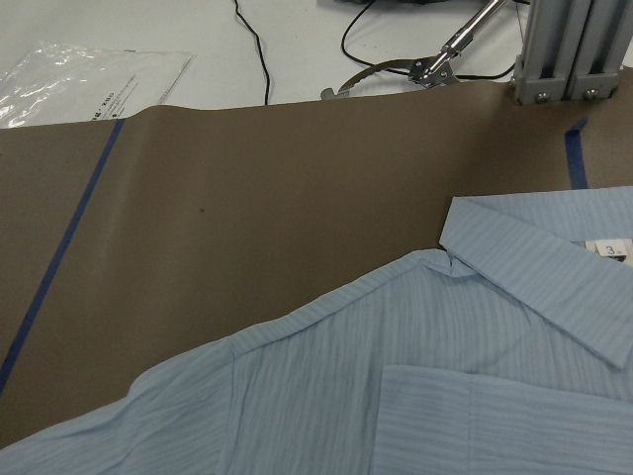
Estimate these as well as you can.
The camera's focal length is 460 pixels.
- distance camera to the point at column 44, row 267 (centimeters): 37.7
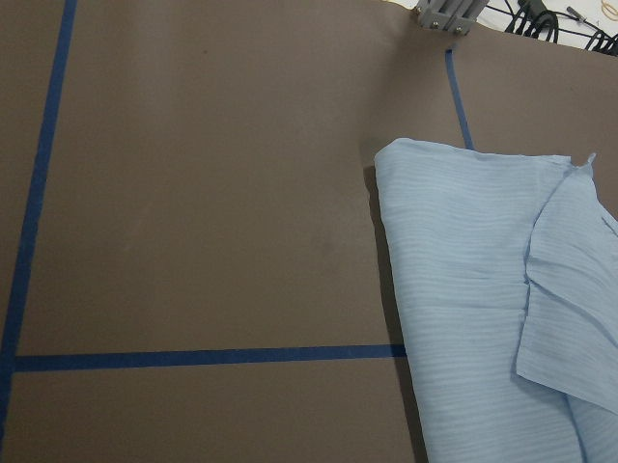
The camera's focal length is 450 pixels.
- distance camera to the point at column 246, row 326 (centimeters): 33.4
